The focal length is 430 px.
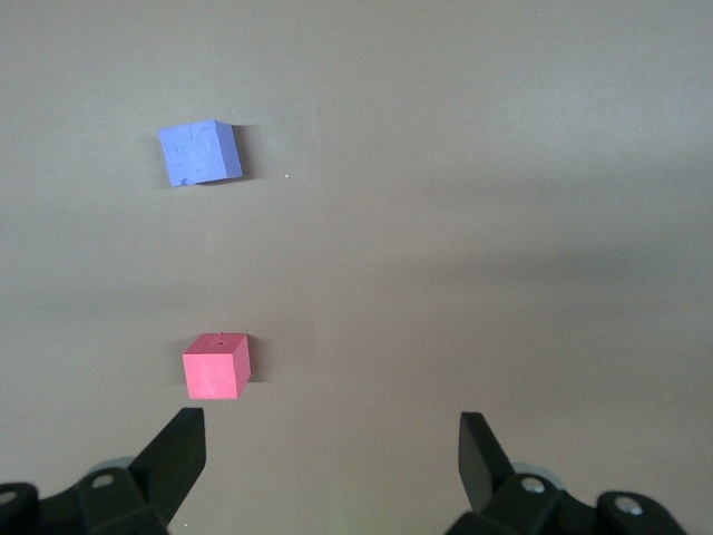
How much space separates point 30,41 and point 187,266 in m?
0.296

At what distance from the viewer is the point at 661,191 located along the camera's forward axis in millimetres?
498

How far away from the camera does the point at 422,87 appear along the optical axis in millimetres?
477

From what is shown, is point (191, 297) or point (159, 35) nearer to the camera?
point (159, 35)

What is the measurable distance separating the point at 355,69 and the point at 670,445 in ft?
2.085

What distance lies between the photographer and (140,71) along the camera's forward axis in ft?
1.577

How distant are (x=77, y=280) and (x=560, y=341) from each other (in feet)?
2.039

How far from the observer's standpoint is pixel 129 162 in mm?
507

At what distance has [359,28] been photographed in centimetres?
46.3

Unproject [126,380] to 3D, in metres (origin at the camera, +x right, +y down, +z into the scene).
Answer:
(-0.317, 0.147, 0.581)

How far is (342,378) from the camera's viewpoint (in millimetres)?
570

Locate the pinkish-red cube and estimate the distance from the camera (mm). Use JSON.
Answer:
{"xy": [217, 368], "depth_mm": 508}

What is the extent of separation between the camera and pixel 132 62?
1.570ft

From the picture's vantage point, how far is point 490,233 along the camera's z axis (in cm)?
51.6

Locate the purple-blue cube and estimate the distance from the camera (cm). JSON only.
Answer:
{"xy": [198, 153], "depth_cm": 44.6}

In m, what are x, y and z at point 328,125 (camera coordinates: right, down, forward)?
(-0.036, -0.167, 0.490)

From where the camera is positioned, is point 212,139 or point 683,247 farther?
point 683,247

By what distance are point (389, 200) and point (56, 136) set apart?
39.7 centimetres

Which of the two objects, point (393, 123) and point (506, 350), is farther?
point (506, 350)
